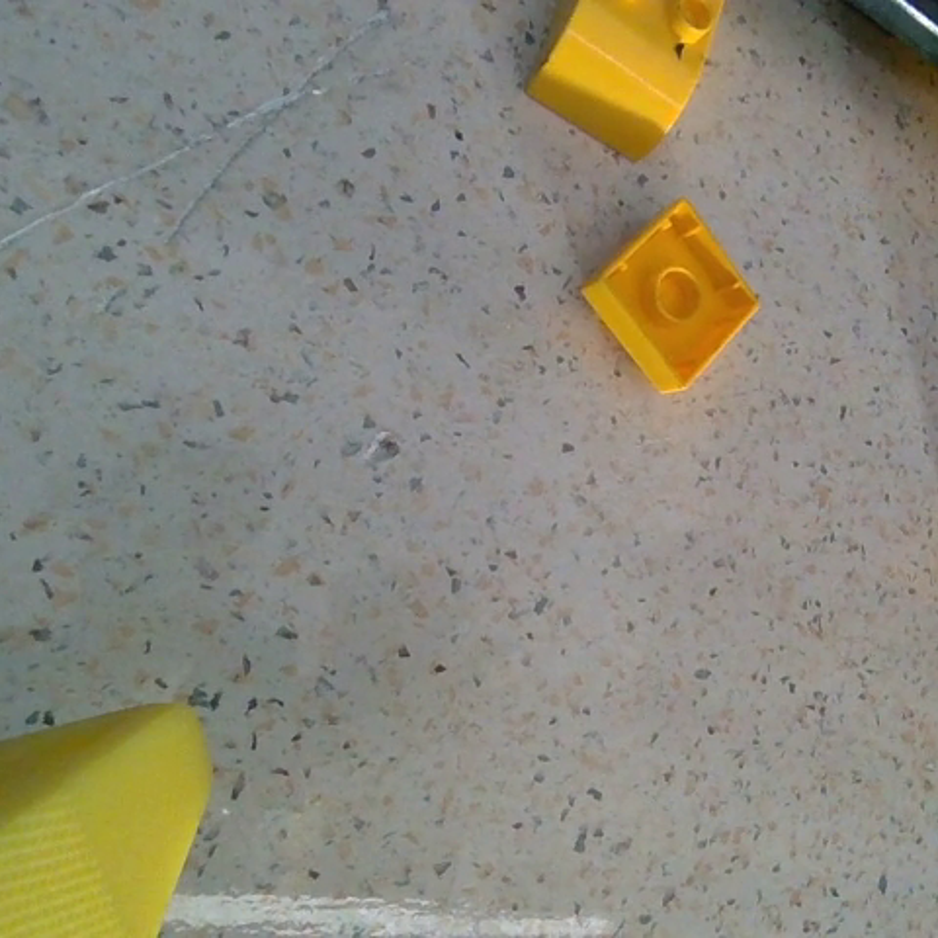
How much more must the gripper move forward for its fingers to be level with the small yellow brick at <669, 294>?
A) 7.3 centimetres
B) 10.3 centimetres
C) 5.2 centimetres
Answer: B
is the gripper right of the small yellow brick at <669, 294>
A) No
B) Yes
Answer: A
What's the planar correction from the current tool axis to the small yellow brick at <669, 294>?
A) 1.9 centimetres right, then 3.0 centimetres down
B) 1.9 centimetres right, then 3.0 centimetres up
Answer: B
